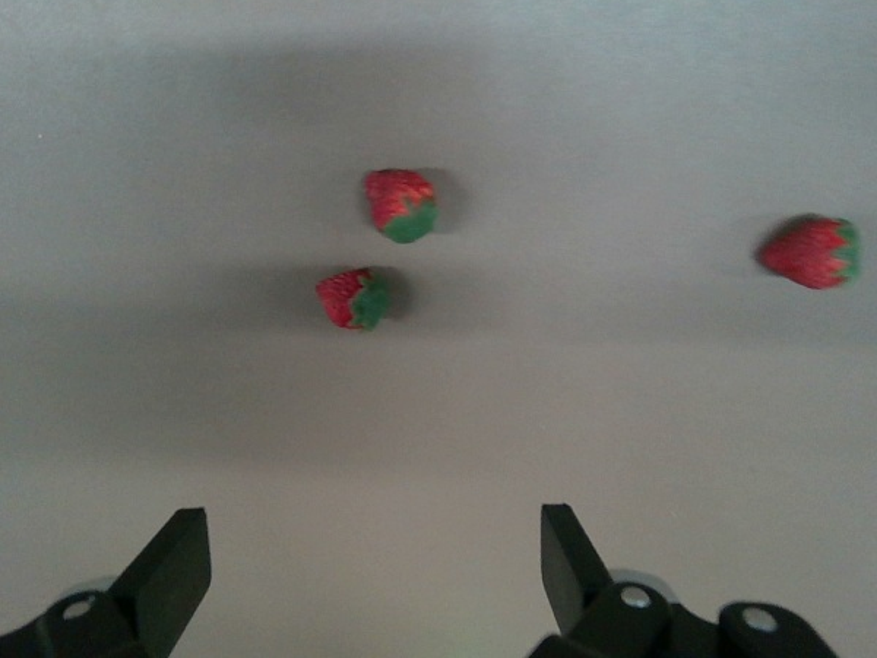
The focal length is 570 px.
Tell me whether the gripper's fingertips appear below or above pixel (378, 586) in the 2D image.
Above
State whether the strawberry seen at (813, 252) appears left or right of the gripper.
right
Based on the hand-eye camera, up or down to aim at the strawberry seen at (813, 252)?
up
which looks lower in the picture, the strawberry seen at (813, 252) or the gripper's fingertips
The gripper's fingertips
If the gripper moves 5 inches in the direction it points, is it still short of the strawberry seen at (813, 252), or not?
No
